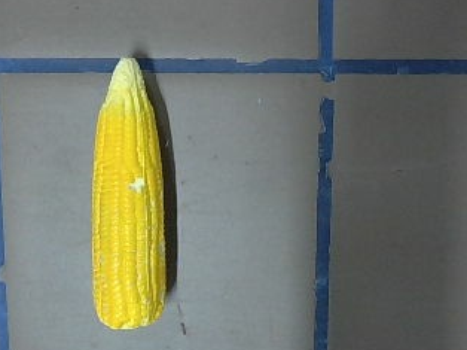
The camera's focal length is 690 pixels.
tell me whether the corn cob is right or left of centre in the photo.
left

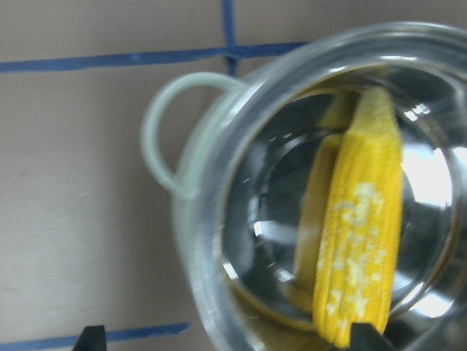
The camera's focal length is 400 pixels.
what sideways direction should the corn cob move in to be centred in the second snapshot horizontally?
left

